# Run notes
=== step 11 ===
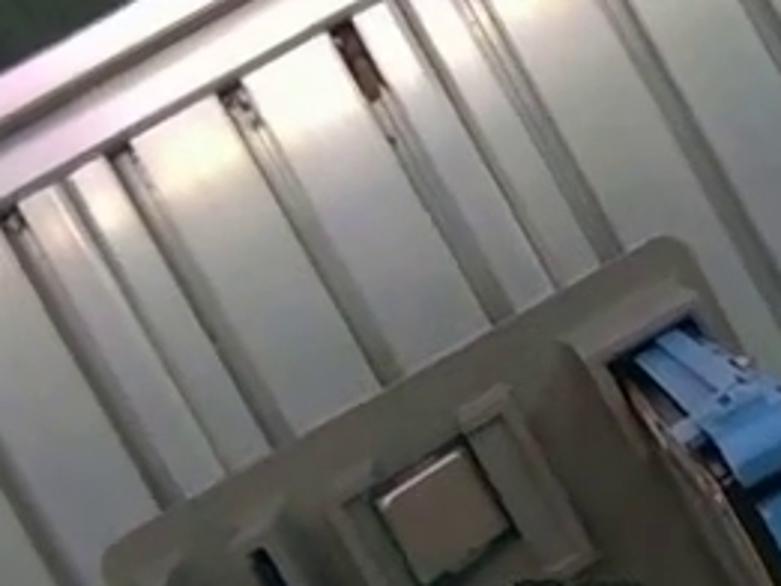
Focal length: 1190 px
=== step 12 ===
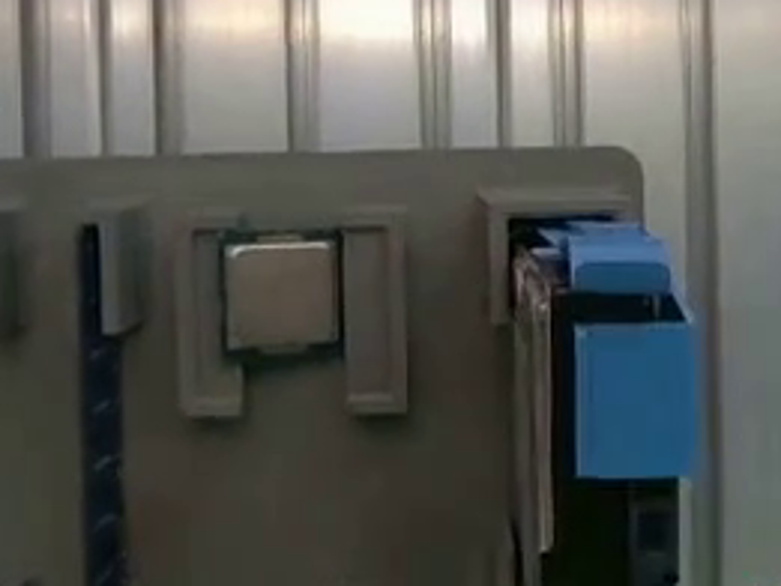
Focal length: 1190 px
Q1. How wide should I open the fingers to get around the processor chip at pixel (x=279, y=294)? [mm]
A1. Around 31 mm across.

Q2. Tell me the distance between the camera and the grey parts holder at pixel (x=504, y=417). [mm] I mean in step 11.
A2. Roughly 359 mm.

